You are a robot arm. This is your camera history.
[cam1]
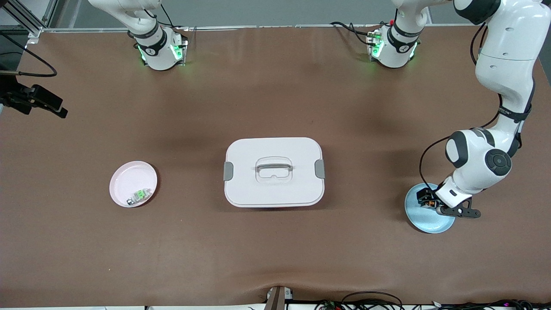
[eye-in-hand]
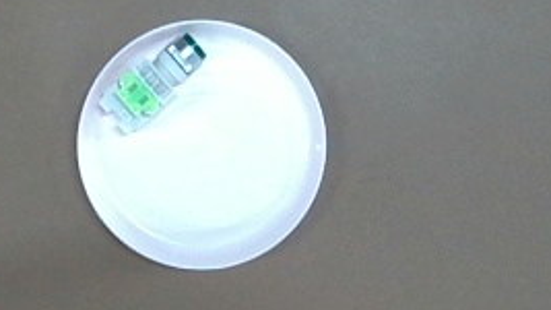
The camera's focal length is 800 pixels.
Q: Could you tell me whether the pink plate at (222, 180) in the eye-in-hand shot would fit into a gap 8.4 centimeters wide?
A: No.
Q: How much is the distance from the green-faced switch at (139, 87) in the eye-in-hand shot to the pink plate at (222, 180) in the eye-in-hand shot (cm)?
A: 9.5 centimeters.
